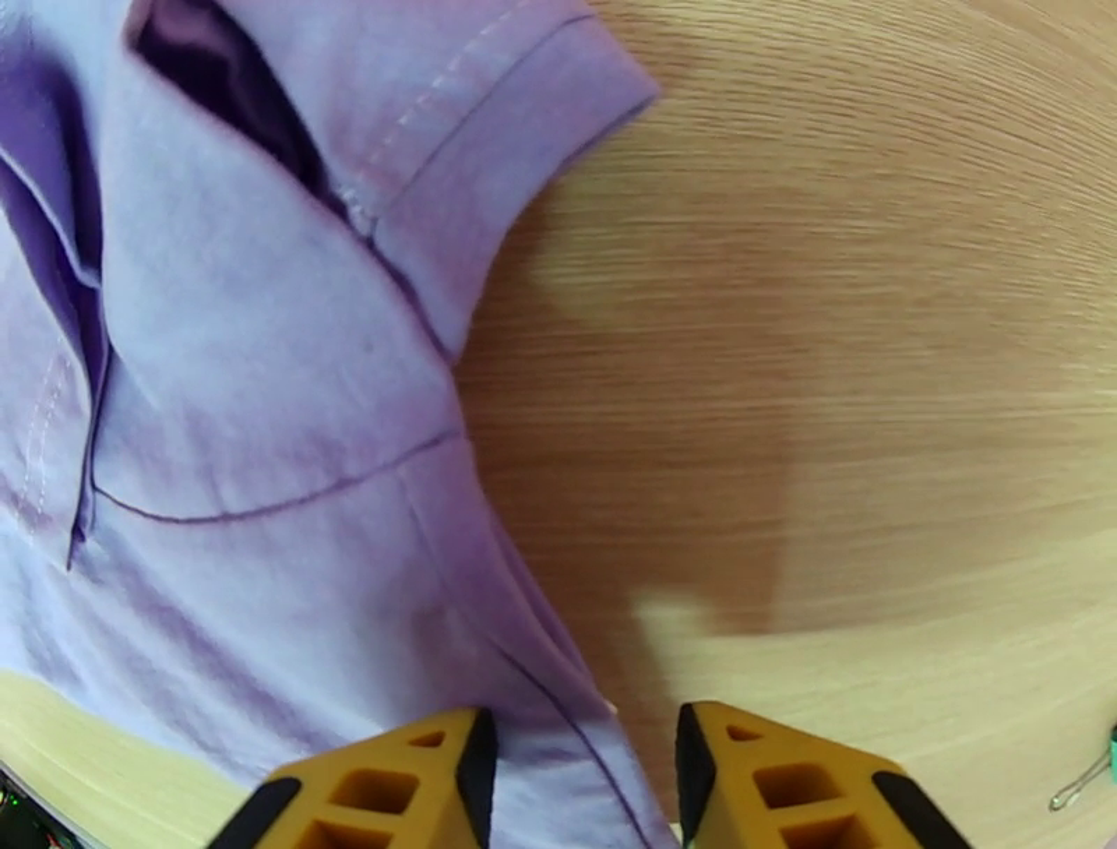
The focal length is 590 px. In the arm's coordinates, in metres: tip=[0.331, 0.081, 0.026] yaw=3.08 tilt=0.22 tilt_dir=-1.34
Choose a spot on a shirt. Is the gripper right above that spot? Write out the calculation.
Shirt: pixel (261, 201)
Where the gripper would land: (593, 710)
Gap right in the picture ≈ -0.045 m
Gap up in the picture ≈ 0.086 m
Picture right, in the arm's axes = (cos(yaw), sin(yaw)) = (cos(3.08), sin(3.08)) = (-0.998, 0.062)
Picture up, in the arm's axes = (-sin(yaw), cos(yaw)) = (-0.062, -0.998)
Move = gap right × picture right + gap up × picture up = -0.045 × (-0.998, 0.062) + 0.086 × (-0.062, -0.998) = (0.040, -0.089) m
New position = tip + move = (0.331, 0.081) + (0.040, -0.089) = (0.371, -0.008) m
Length of the move = √(0.040² + (-0.089)²) = 0.098 m
Lined up (within 0.02 m)? 0.098 ≥ 0.02, so no
